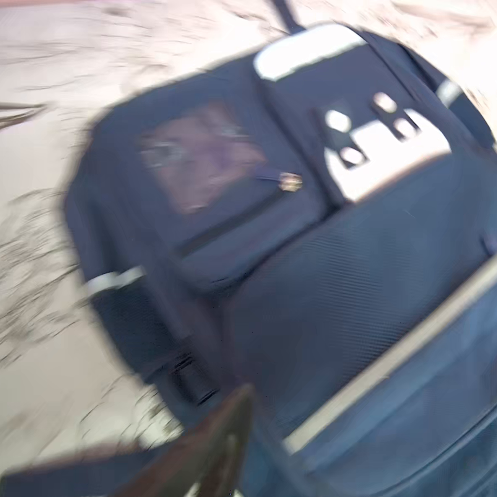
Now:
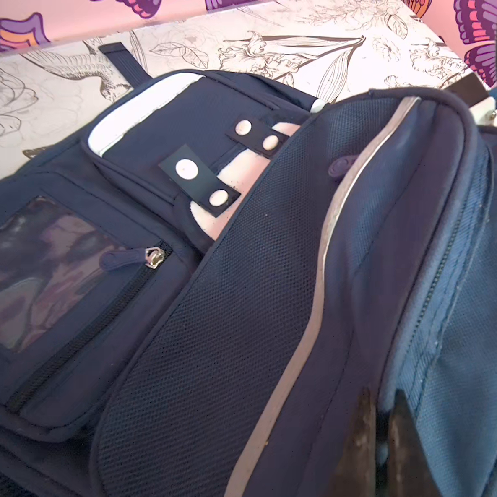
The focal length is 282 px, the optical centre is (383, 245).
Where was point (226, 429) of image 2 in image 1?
[331, 330]
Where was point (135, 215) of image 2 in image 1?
[280, 134]
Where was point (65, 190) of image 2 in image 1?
[232, 101]
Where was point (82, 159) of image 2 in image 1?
[250, 76]
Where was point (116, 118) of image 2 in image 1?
[277, 49]
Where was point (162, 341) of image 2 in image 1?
[288, 242]
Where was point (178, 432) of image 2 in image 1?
[292, 319]
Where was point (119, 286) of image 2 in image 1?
[260, 189]
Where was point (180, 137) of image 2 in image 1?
[324, 76]
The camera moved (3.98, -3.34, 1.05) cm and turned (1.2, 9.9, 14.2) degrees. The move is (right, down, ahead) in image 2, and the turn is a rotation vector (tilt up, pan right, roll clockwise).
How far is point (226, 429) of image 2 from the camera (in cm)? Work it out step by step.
Same point in image 1: (331, 330)
Lens distortion: small, but non-square pixels can throw off triangulation
Estimated depth: about 16.0 cm
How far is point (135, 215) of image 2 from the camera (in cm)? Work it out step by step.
Same point in image 1: (280, 134)
Lens distortion: small, but non-square pixels can throw off triangulation
Estimated depth: about 21.2 cm
